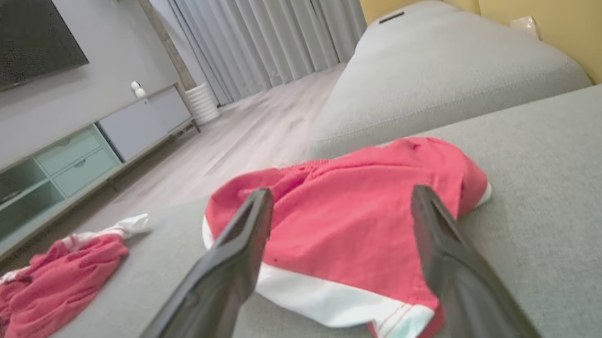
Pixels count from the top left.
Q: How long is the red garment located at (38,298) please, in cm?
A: End to end, the red garment located at (38,298) spans about 16.8 cm.
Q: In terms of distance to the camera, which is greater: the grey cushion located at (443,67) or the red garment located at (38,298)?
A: Depth comparison of the grey cushion located at (443,67) and the red garment located at (38,298): the farther is the grey cushion.
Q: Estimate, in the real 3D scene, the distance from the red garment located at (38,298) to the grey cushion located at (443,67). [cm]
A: Between the red garment located at (38,298) and the grey cushion located at (443,67), the distance is 76.3 cm.
